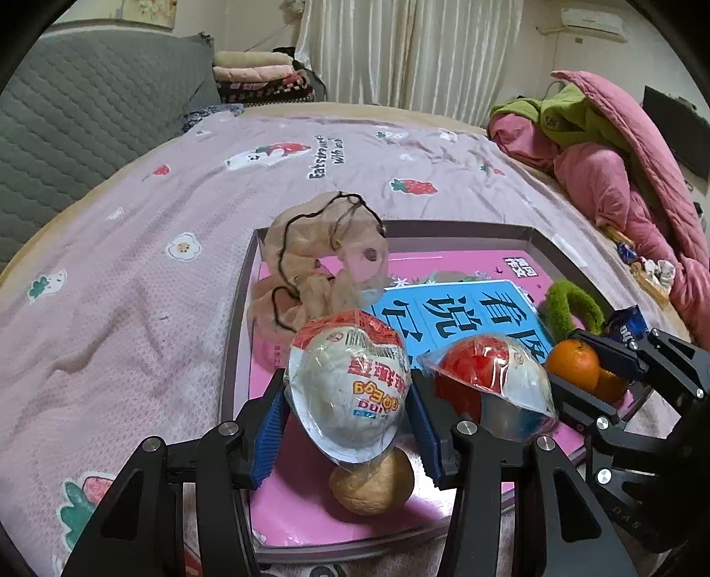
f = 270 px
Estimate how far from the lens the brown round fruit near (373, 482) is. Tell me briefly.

That's 89 millimetres.

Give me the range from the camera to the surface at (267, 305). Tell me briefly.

Its depth is about 160 millimetres.

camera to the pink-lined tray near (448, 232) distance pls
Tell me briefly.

I'd say 254 millimetres.

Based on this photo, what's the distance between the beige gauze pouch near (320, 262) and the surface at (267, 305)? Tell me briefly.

It comes to 42 millimetres.

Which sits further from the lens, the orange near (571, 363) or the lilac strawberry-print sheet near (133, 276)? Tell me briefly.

The lilac strawberry-print sheet sits farther back.

